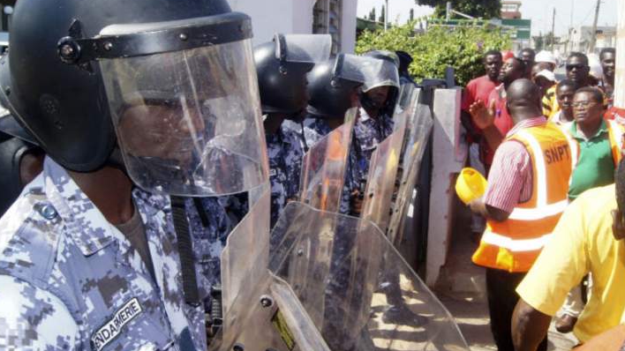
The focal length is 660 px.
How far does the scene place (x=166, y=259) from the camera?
158 cm

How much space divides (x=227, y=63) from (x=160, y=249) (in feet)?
1.54

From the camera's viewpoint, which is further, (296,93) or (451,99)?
(451,99)

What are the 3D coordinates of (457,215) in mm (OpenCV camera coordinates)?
(1687, 466, 7578)

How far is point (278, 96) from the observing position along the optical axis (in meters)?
3.55

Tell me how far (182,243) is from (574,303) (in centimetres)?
380

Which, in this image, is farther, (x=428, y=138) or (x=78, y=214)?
(x=428, y=138)

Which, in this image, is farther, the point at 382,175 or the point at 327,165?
the point at 382,175

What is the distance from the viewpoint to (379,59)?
4.97 meters

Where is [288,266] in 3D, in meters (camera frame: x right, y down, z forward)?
(-0.07, 0.25, 1.82)

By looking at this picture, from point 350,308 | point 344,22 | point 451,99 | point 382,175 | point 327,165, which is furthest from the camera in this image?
point 344,22

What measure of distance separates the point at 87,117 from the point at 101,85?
75 millimetres

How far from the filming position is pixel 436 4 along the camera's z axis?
34.0 metres

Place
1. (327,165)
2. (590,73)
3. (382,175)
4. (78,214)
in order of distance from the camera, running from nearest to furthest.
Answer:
1. (78,214)
2. (327,165)
3. (382,175)
4. (590,73)

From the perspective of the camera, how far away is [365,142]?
4777 millimetres

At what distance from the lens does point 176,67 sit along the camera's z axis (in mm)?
1425

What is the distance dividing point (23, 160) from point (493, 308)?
2.61 metres

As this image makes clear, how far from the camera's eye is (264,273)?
63.7 inches

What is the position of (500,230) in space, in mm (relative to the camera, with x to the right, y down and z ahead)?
(990, 290, 3420)

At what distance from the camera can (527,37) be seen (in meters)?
29.4

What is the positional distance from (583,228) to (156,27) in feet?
5.22

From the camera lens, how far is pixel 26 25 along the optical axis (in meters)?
1.47

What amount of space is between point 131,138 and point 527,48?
9.26 meters
